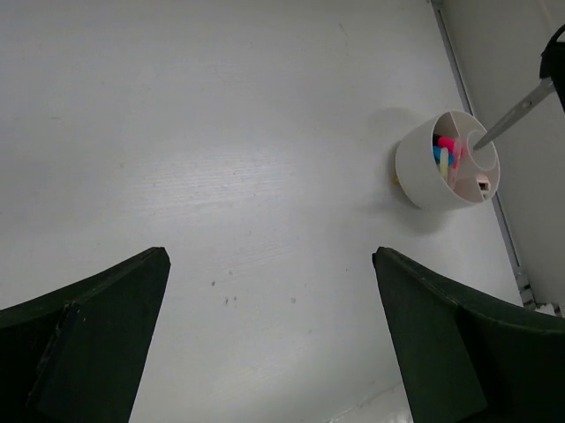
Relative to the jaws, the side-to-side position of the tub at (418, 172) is 8.1 inches to the right.
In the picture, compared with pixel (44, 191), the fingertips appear lower.
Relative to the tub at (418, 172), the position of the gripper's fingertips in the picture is lower.
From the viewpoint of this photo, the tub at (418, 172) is 20.2 inches away.
